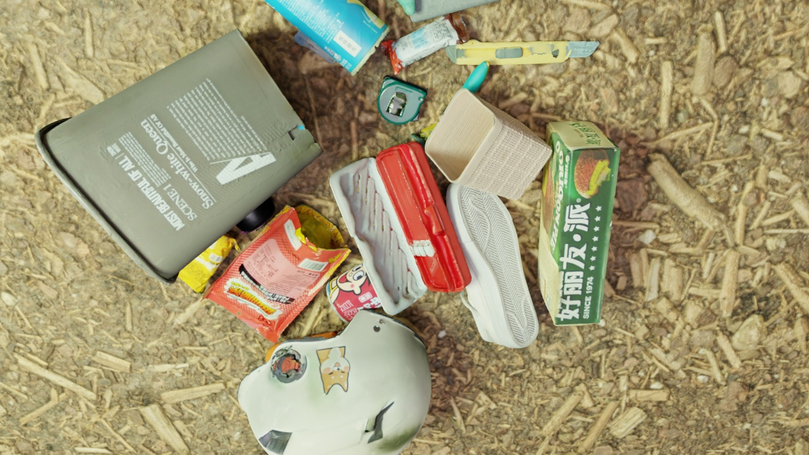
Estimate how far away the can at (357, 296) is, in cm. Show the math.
Opposite edges: (355, 266), (375, 308)
Actual size across the view ≈ 6.5 cm
Size in the image = √((375 - 355)² + (308 - 266)²) = 47 px
Focal length ≈ 580 px
Depth = focal length × actual size / size in the image = 580 × 6.5 / 47 = 80.2 cm
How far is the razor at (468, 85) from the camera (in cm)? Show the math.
Opposite edges: (489, 65), (416, 142)
Actual size across the view ≈ 12.9 cm
Size in the image = √((489 - 416)² + (142 - 65)²) = 106 px
Depth = focal length × actual size / size in the image = 580 × 12.9 / 106 = 70.6 cm
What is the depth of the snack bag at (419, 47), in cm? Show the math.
Opposite edges: (388, 58), (463, 22)
Actual size across the view ≈ 9.7 cm
Size in the image = √((463 - 388)² + (58 - 22)²) = 83 px
Depth = focal length × actual size / size in the image = 580 × 9.7 / 83 = 67.8 cm
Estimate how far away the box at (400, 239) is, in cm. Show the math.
Opposite edges: (389, 148), (446, 292)
Actual size across the view ≈ 19.4 cm
Size in the image = √((446 - 389)² + (292 - 148)²) = 155 px
Depth = focal length × actual size / size in the image = 580 × 19.4 / 155 = 72.6 cm
